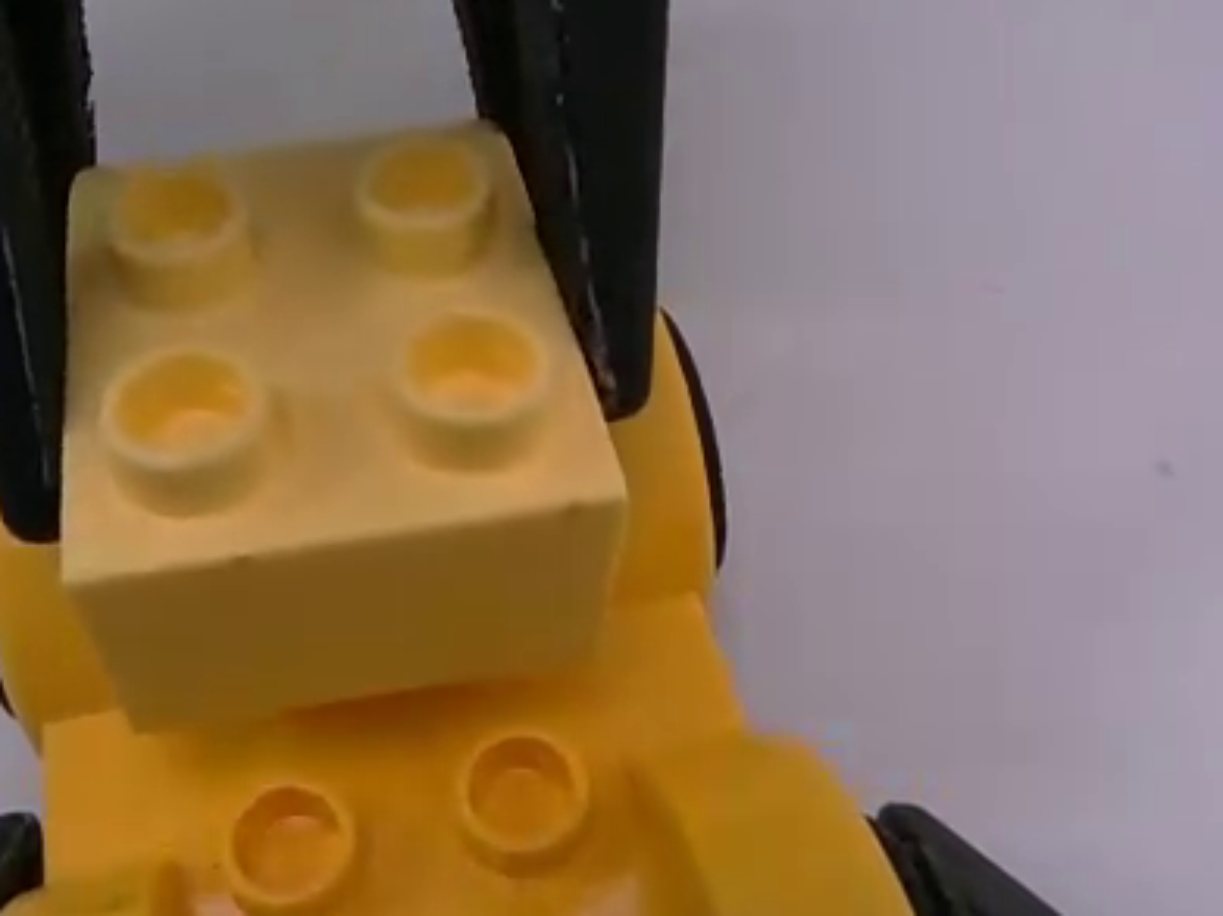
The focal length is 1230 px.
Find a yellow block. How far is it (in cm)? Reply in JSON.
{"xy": [345, 486], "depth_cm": 7.5}
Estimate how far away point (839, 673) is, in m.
0.11
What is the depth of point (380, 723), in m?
0.09
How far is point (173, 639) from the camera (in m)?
0.08
